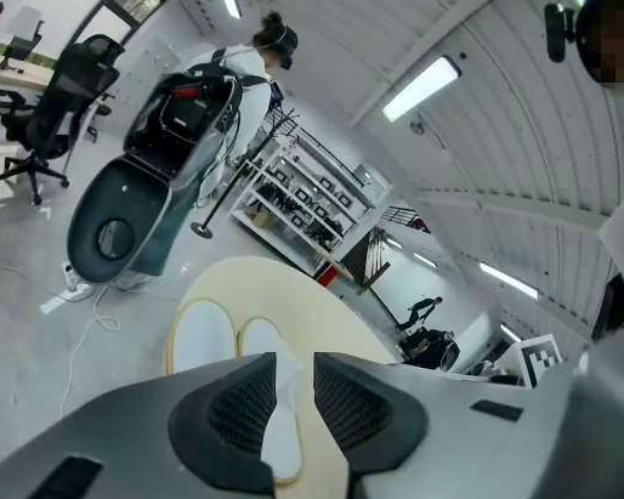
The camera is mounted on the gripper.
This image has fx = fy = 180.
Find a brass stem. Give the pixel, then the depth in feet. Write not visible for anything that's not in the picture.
not visible
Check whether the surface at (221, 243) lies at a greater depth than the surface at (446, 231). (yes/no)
No
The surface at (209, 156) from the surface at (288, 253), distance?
9.7 ft
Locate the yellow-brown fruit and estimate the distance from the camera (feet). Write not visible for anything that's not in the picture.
not visible
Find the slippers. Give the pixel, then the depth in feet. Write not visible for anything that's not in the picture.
(202, 334), 0.8 ft
